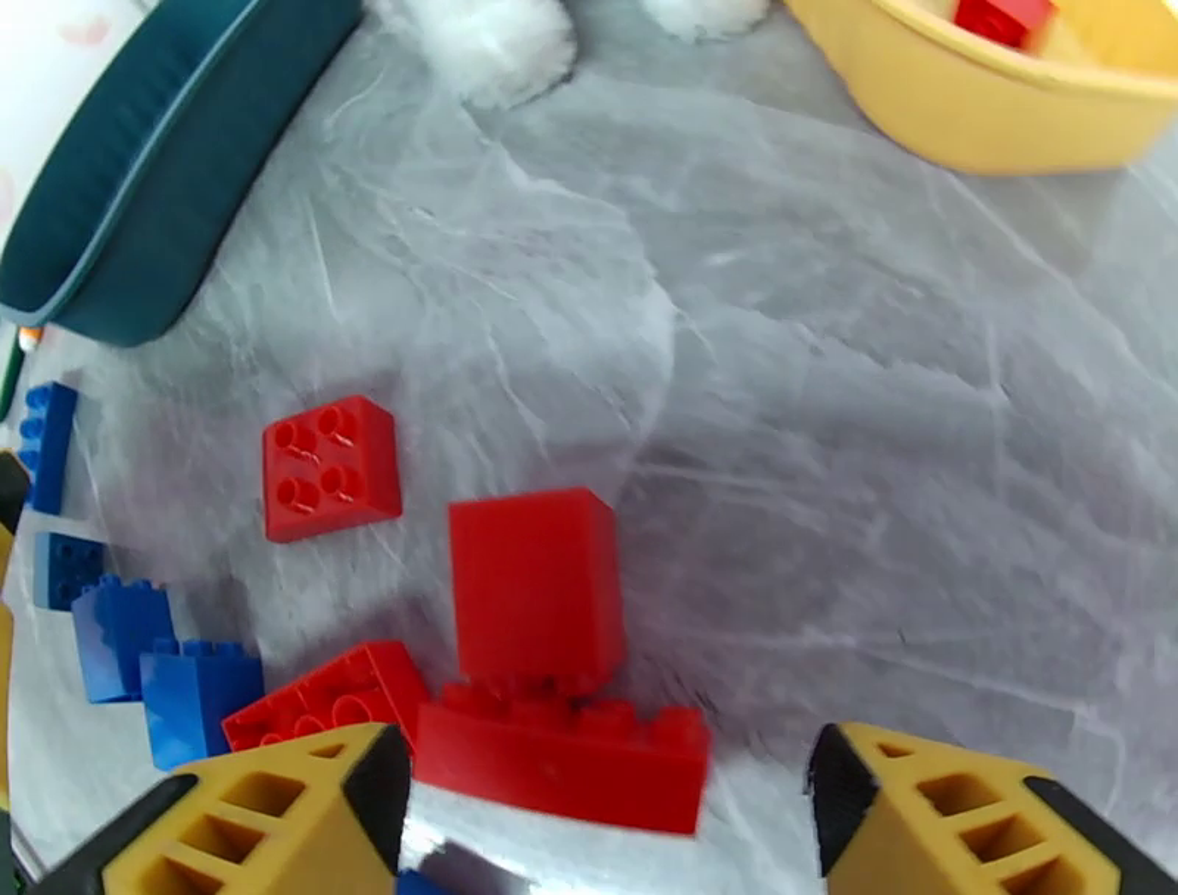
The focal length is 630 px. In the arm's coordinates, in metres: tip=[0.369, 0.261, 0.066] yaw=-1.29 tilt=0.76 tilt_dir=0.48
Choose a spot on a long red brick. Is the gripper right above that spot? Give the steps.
Long red brick: pixel (560, 766)
Going straight down, the gripper lands at: (641, 727)
Offset right in the image ≈ -0.016 m
Offset up in the image ≈ -0.009 m
Image right, in the arm's axes = (cos(yaw), sin(yaw)) = (cos(-1.29), sin(-1.29)) = (0.277, -0.961)
Image up, in the arm's axes = (-sin(yaw), cos(yaw)) = (0.961, 0.277)
Move = offset right × image right + offset up × image up = -0.016 × (0.277, -0.961) + (-0.009) × (0.961, 0.277) = (-0.013, 0.013) m
New position = tip + move = (0.369, 0.261) + (-0.013, 0.013) = (0.356, 0.274) m
Length of the move = √((-0.013)² + 0.013²) = 0.018 m
Lined up (within 0.02 m)? 0.018 < 0.02, so yes
